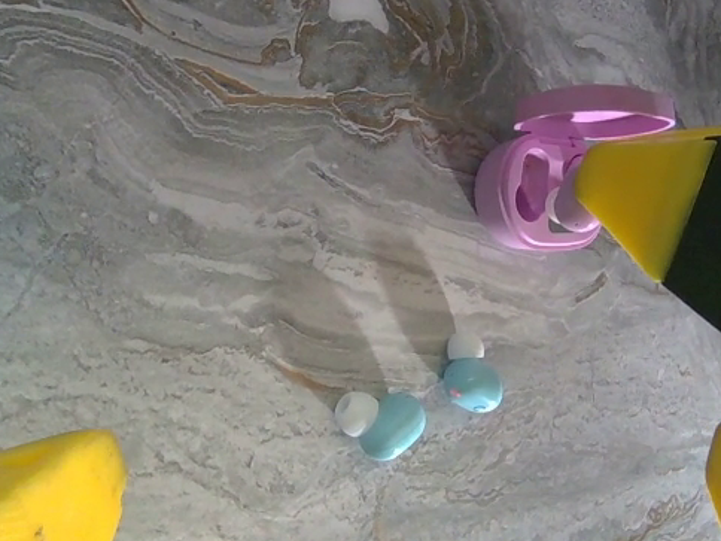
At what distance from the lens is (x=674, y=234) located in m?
0.129

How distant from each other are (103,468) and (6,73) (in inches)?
3.41

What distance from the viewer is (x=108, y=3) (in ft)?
0.448

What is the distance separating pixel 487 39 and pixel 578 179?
0.077m

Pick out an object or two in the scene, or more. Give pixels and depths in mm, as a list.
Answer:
- pink case [531, 187]: 196 mm

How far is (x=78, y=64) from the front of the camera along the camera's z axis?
13.4cm

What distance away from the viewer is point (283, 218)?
0.533ft

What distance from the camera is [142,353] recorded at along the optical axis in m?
0.143

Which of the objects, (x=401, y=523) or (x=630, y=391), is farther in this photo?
(x=630, y=391)

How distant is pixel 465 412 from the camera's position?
202 millimetres

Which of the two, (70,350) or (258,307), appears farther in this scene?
(258,307)

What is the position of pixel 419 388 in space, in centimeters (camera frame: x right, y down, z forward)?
(1.9, 3.8, 19.0)

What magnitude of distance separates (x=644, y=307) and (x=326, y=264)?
0.561 feet

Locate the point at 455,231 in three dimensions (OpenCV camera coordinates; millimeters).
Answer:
(32, -13, 198)

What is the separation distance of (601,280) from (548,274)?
3.5 cm

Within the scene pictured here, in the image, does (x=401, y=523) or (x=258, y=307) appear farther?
(x=401, y=523)

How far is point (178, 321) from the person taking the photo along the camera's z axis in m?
0.148

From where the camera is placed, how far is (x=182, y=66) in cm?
14.6
